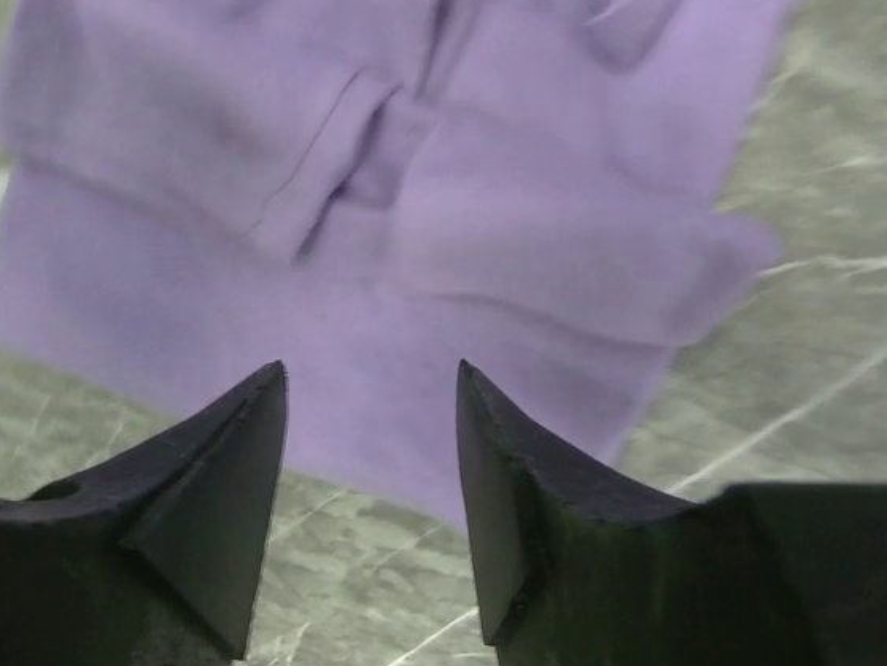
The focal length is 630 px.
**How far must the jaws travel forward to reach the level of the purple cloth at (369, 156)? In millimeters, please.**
96 millimeters.

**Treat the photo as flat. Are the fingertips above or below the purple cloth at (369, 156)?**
Below.

